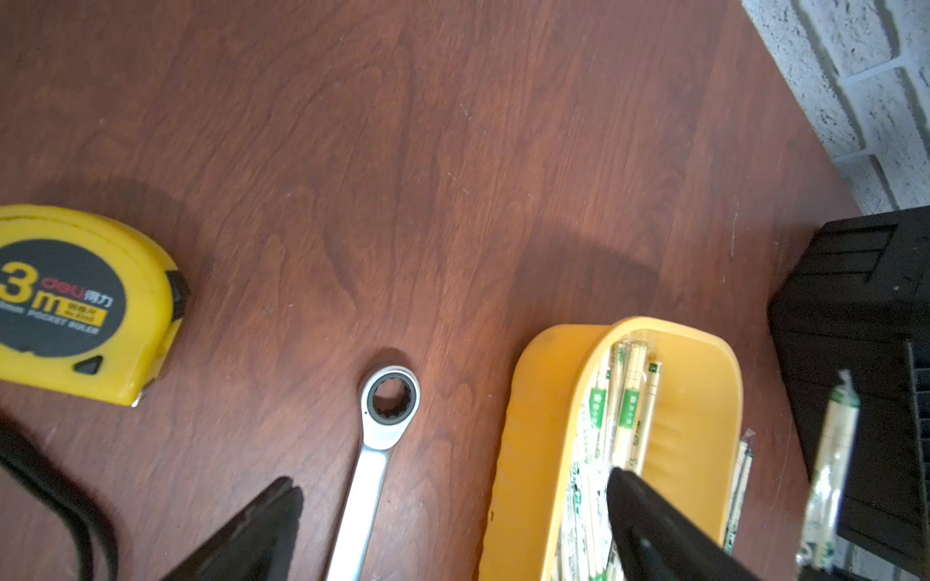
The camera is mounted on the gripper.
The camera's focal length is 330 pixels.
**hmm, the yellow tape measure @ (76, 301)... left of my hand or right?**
left

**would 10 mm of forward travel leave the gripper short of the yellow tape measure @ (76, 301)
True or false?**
True

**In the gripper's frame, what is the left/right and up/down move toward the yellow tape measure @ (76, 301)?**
116 mm left, 42 mm up

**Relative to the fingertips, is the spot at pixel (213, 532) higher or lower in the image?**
Lower

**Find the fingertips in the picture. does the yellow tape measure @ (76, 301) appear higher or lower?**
Higher

